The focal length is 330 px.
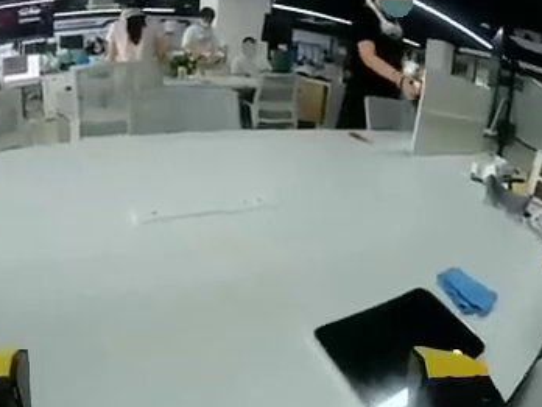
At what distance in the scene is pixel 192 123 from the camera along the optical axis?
4.065 ft

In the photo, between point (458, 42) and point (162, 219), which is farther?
point (458, 42)

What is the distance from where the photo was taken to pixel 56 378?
285 mm

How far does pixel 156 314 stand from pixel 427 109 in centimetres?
125.4

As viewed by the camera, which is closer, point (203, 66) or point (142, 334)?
point (142, 334)

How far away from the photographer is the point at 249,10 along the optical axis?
12.512 feet

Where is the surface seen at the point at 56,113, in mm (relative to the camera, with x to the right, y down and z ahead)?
(-1723, -782, 2231)

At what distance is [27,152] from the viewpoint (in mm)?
995

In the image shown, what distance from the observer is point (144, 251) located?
21.67 inches

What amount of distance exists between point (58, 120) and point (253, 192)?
2.226 metres

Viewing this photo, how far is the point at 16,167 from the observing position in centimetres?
85.1

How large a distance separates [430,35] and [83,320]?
533.9cm

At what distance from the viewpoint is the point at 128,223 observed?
63.3 centimetres

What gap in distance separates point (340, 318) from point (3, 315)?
0.499 metres

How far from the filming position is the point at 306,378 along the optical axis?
13.73 inches

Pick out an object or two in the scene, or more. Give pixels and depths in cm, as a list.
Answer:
- blue cloth (464,292): 50.0 cm
- thin white strip (201,211): 70.4 cm

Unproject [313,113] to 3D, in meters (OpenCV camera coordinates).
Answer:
(0.528, -1.065, 3.810)
